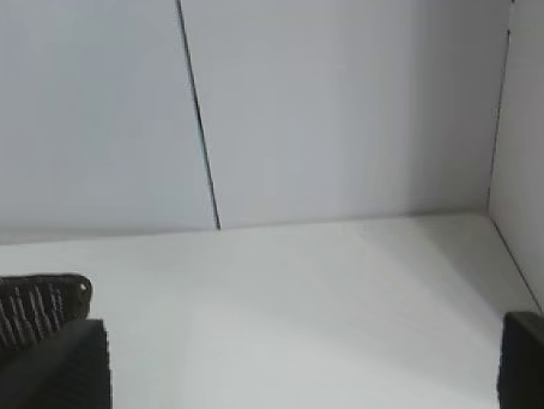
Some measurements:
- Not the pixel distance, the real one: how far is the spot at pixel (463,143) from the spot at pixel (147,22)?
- 335 mm
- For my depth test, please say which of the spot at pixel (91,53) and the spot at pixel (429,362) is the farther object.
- the spot at pixel (91,53)
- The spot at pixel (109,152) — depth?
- 638 mm
